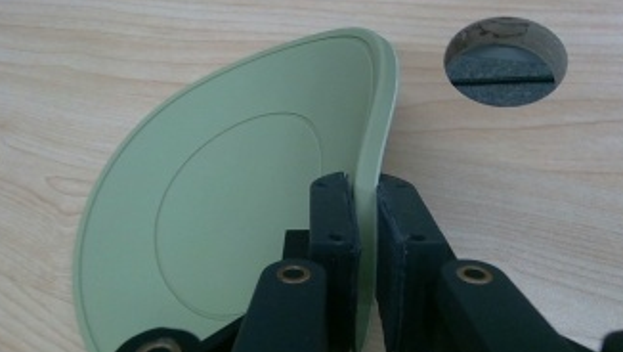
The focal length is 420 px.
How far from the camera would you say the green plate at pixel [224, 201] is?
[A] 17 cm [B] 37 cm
A
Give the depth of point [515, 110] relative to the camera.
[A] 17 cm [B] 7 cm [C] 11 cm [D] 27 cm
A
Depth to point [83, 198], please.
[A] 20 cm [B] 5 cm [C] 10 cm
A
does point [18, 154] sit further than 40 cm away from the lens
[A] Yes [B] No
B
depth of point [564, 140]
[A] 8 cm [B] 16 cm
B
